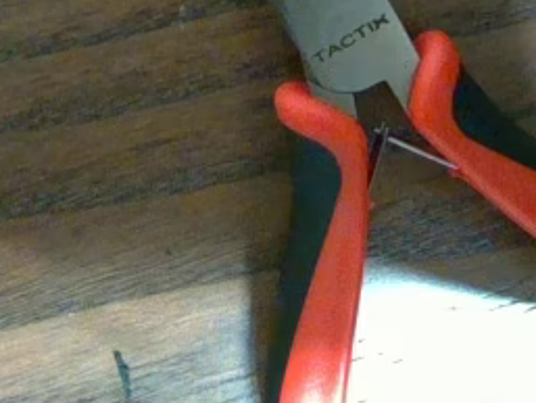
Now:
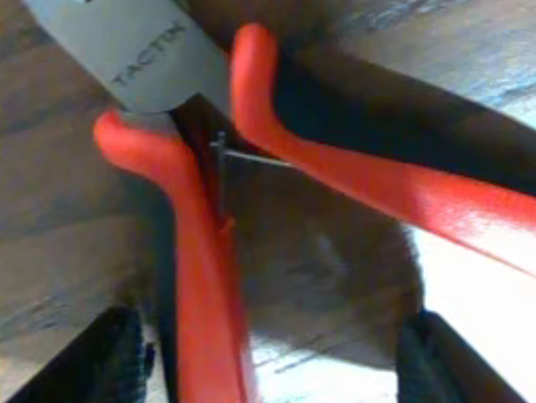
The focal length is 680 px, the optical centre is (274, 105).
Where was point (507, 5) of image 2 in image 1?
out of view
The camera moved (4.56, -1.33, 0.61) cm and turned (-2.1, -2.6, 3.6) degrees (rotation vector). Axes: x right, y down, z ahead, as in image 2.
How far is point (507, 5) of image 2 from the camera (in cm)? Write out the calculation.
In image 1: out of view, so can't triangulate
Depth ~ 8.4 cm
